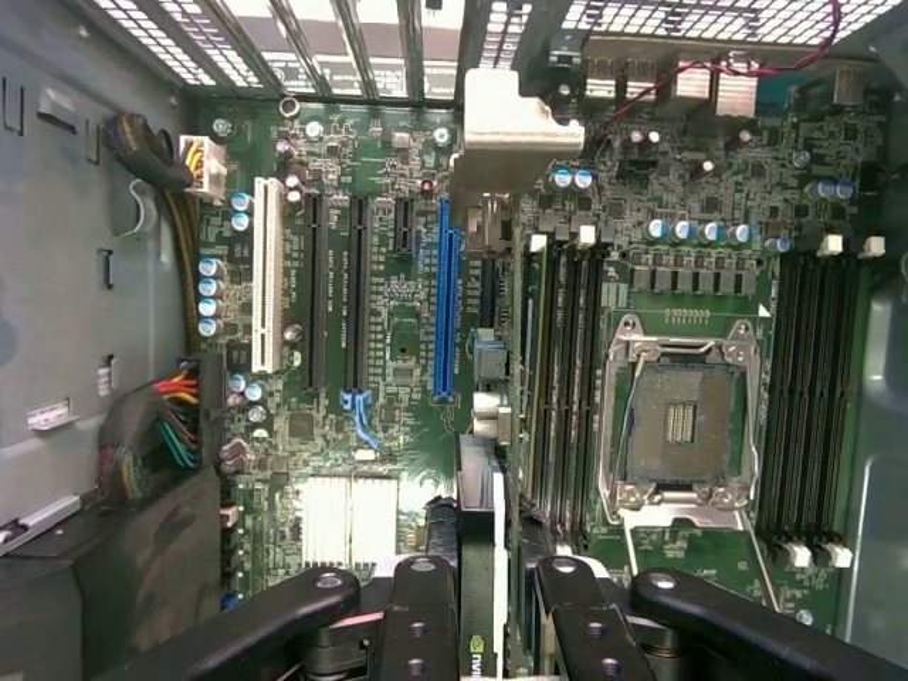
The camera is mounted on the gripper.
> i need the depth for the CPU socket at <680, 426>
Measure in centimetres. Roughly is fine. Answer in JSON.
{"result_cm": 27}
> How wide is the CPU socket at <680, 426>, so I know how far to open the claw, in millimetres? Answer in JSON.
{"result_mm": 76}
